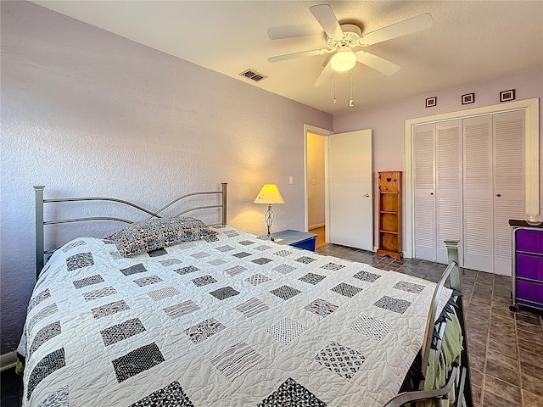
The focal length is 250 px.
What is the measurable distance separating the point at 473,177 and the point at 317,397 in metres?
3.76

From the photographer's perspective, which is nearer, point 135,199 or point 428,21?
point 428,21

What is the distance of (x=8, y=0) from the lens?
168 centimetres

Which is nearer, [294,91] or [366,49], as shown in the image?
[366,49]

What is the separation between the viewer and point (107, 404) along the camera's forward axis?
61 cm

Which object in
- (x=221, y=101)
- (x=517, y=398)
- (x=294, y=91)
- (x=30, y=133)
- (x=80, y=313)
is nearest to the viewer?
(x=80, y=313)

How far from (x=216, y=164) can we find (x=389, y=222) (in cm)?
288

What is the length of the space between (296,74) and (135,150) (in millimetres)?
1871

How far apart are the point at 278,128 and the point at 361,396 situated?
334cm

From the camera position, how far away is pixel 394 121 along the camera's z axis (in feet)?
12.9

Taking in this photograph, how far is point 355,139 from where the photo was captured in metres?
4.28

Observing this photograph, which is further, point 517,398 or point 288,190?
point 288,190

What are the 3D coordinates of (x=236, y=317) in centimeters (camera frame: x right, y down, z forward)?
(-14, 45, 100)

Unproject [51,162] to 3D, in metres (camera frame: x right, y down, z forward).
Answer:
(-1.59, -0.30, 1.84)

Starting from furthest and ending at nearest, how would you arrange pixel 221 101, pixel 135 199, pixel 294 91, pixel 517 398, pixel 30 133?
pixel 294 91 → pixel 221 101 → pixel 135 199 → pixel 30 133 → pixel 517 398

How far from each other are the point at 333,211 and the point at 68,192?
3845 mm

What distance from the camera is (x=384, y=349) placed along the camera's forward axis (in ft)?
2.62

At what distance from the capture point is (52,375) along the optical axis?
28.0 inches

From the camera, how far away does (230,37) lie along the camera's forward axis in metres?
2.14

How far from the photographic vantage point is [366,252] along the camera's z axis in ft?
13.8

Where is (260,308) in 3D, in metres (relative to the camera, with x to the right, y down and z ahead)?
(-0.04, 0.44, 1.08)

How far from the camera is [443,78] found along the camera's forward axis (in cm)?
304

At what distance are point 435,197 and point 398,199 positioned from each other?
48 centimetres
